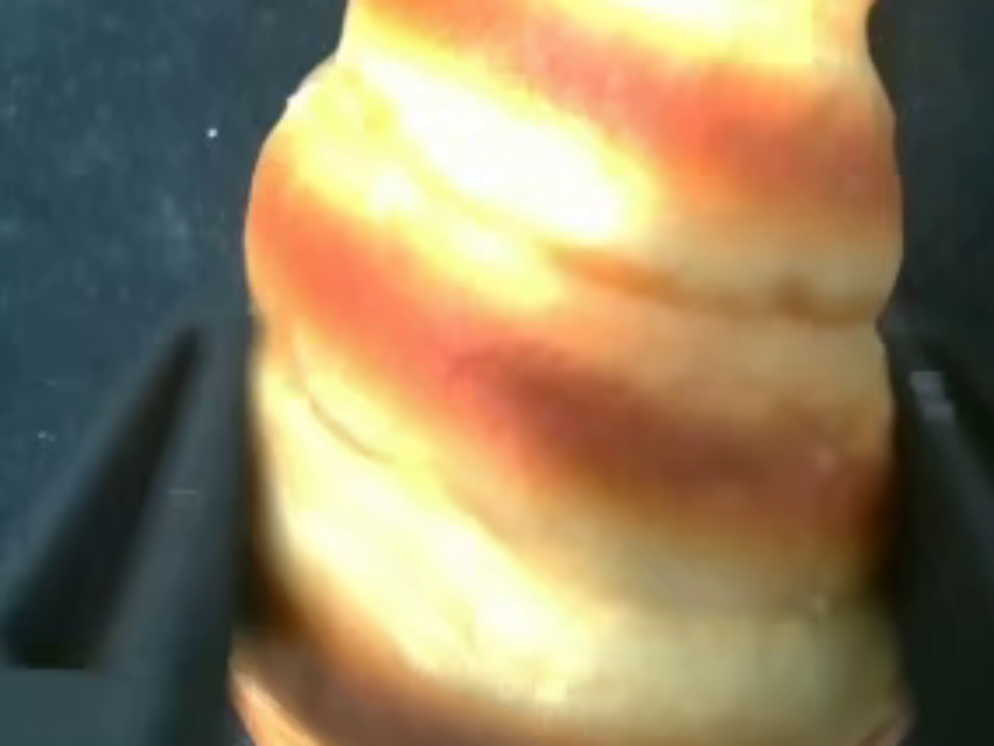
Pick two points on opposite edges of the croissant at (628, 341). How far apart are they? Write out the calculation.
True span ≈ 5.4 cm
Edges: (258, 344), (881, 340)
Apparent span = √((881 − 258)² + (344 − 340)²) = 623 px
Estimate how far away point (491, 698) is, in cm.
8.8
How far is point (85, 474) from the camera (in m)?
0.094
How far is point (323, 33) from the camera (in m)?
0.120
